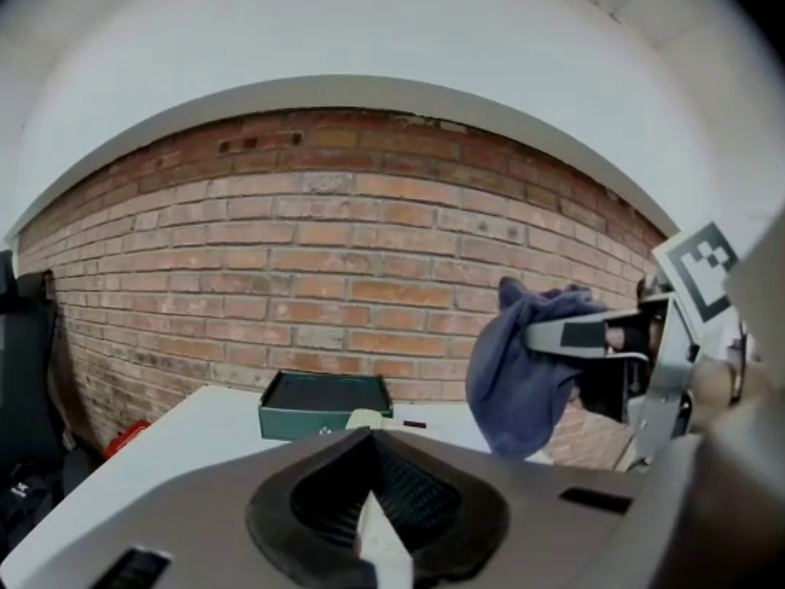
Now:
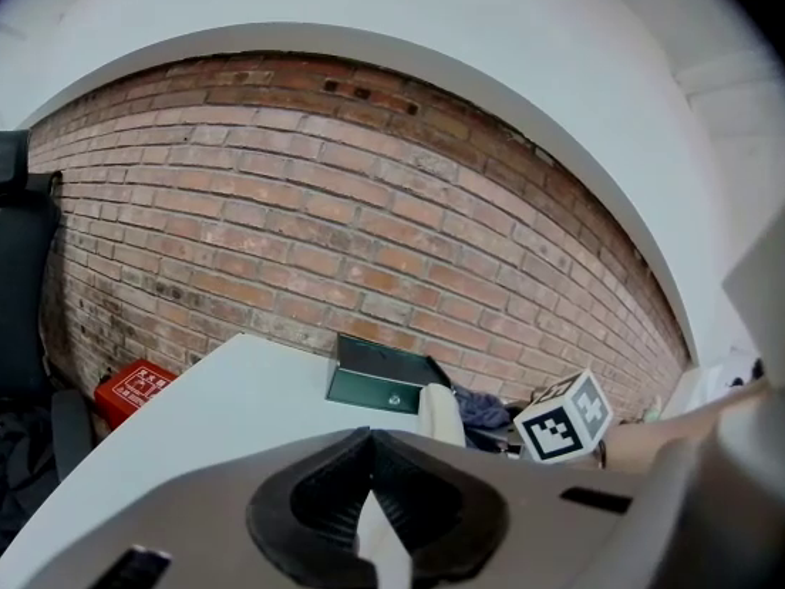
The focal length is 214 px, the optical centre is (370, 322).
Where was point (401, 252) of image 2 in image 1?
[318, 279]
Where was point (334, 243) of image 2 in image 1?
[257, 289]
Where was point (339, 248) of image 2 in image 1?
[261, 291]
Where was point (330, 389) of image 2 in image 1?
[262, 428]
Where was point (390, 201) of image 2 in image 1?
[295, 234]
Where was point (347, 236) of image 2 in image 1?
[266, 279]
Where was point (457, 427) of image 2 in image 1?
hidden
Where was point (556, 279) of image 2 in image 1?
[511, 254]
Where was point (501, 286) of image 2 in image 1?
[440, 282]
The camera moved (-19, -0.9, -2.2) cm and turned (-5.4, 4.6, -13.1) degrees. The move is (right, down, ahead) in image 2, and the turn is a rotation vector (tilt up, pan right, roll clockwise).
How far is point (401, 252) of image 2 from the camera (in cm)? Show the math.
In image 1: (318, 279)
Lens distortion: small
With the camera's turn undone = (318, 279) rotated by (5.4, -4.6, 13.1) degrees = (312, 243)
Disparity in x = 312 - 401 = -89 px
Pixels from centre = 312 - 370 = -58 px
Depth = (focal length * move right - pixels from centre * move ahead) / disparity = (214 * (-19) - (-58) * (-2.2)) / (-89) = (-4066 - 127.6) / (-89) = -4193.6 / (-89) = 47.1 cm
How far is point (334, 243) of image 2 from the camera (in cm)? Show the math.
In image 1: (257, 289)
Lens distortion: too large to triangulate
Estimated depth ≈ 45.0 cm
